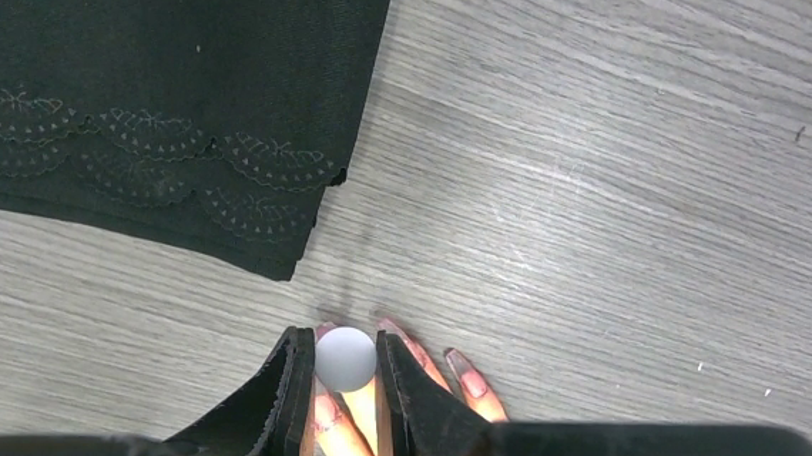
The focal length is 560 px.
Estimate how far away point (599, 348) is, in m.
0.21
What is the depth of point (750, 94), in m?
0.17
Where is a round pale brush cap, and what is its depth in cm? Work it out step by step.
Position in the image: (344, 359)
Edges: (346, 327), (346, 392)
Span in pixels = 392 - 327 = 65 px
Actual span: about 1.8 cm
Depth = focal length * actual span / span in pixels = 560 * 1.8 / 65 = 15.5 cm
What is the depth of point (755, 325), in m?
0.21
